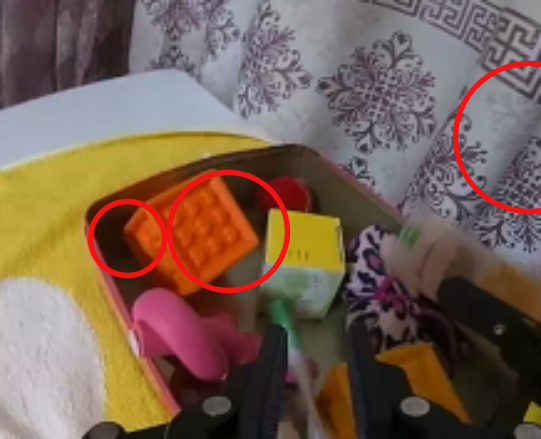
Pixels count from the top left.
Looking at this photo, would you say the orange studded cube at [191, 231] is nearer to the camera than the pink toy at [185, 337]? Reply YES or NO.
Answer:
NO
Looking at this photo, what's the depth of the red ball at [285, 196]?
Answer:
10.8 inches
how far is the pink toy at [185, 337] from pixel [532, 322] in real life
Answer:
5.3 inches
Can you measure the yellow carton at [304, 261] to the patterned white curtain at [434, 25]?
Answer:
10.6 inches
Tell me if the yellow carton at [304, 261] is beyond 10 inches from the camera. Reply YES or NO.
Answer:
NO
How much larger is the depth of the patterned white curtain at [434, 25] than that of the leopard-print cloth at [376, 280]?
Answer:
3.3 inches
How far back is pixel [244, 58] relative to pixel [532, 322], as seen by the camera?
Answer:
11.2 inches
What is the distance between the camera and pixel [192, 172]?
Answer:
9.9 inches
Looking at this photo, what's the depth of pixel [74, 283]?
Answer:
8.9 inches
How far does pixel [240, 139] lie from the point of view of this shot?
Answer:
15.1 inches
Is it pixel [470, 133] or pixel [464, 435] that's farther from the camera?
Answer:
pixel [470, 133]
